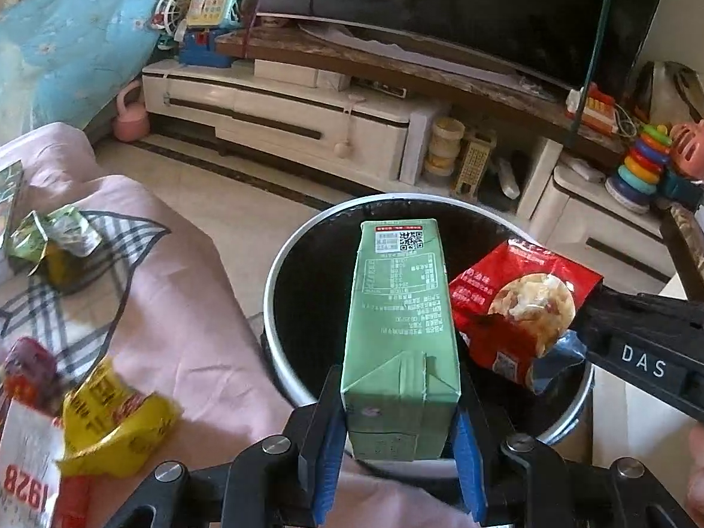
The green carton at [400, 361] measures 3.2 centimetres across.
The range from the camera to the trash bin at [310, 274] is 23.7 centimetres.
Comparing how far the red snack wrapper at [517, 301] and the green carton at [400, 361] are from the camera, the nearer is the green carton.
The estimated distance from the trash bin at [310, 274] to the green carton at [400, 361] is 15.0 centimetres.
